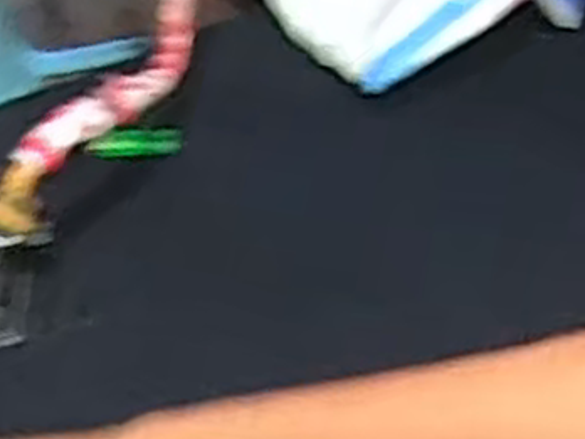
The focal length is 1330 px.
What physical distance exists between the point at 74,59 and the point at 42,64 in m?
0.035

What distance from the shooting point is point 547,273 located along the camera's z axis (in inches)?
47.63

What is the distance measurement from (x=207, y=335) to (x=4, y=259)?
0.189 meters

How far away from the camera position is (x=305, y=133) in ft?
4.075

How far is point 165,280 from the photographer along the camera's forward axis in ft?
3.609

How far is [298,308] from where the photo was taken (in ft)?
3.758

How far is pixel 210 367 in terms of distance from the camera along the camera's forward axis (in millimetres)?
1110

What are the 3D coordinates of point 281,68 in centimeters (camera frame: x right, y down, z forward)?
(-1.0, -14.6, 127.8)

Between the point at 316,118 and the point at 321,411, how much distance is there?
2.348 feet

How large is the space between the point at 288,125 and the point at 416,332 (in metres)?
0.227

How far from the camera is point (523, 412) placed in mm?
527

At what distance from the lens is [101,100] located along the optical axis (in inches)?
39.72

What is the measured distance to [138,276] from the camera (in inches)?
42.66

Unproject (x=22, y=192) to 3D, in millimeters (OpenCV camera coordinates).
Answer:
(-197, -20, 984)

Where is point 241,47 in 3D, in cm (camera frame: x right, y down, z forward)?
(-4.9, -16.4, 126.9)

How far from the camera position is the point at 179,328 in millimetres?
1093
